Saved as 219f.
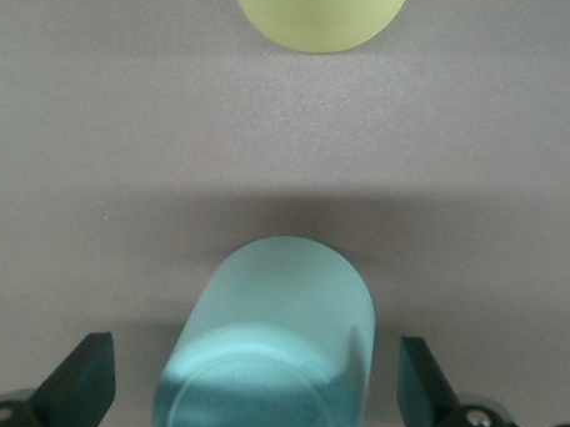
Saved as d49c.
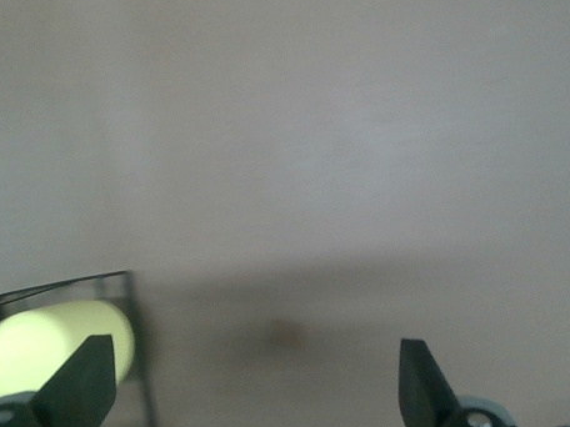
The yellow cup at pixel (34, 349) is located 21 cm from the end effector's fingertips.
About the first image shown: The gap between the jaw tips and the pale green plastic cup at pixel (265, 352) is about 4 cm.
